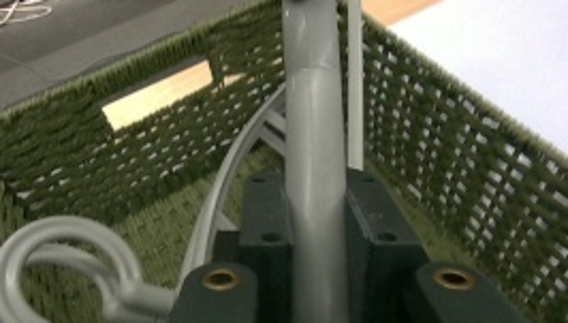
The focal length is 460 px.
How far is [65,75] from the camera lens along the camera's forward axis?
1.589m

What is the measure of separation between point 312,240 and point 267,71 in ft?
0.919

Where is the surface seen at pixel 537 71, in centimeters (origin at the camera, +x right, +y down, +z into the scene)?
(22.4, -7.9, 41.6)

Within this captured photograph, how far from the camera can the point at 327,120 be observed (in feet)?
0.358

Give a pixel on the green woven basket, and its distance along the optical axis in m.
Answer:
(505,182), 0.247 m

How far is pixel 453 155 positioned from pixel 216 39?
17.1 centimetres

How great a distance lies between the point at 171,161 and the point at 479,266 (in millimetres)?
230

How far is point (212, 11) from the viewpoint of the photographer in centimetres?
174.9

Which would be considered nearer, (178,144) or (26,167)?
(26,167)

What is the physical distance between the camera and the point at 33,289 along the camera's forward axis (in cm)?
25.5

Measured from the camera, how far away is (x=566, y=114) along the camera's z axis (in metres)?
0.380

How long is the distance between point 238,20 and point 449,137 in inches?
6.25

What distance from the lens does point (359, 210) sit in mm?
90

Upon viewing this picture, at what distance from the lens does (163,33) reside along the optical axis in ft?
5.553

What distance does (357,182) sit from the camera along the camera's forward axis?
0.350 feet

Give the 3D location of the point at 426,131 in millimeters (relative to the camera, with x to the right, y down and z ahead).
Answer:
(88, -18, 291)

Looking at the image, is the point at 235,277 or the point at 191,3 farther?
the point at 191,3

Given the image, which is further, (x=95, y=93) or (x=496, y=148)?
(x=95, y=93)
